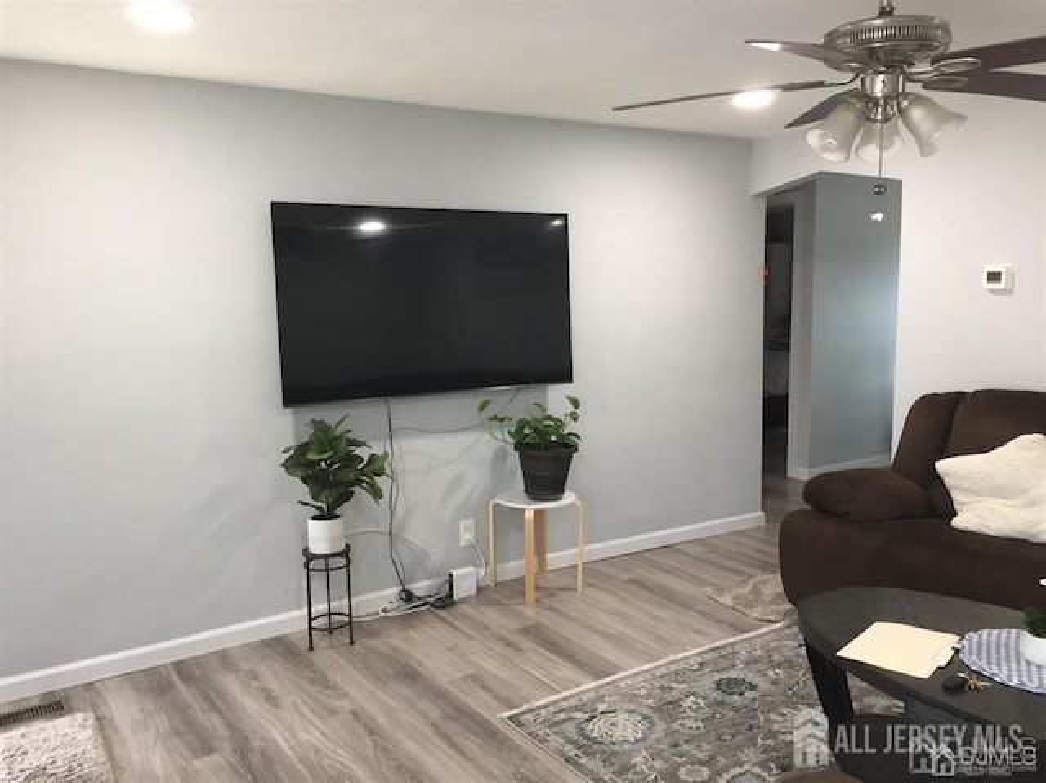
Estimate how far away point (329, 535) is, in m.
3.375
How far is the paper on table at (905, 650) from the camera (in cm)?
209.8
